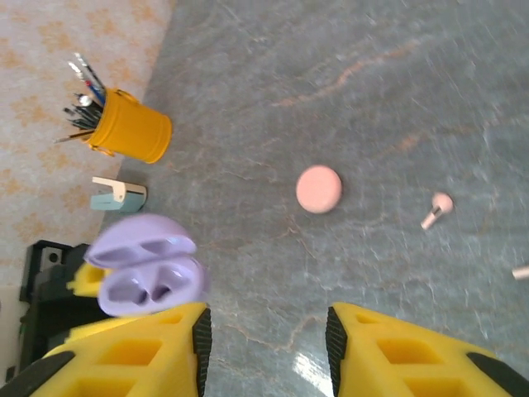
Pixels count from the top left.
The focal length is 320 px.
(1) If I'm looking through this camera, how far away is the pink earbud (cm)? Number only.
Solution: 26.2
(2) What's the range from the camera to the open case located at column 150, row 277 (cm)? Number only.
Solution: 14.4
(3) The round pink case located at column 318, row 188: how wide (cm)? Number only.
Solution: 4.8
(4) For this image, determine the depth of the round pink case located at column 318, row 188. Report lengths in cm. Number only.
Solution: 32.8
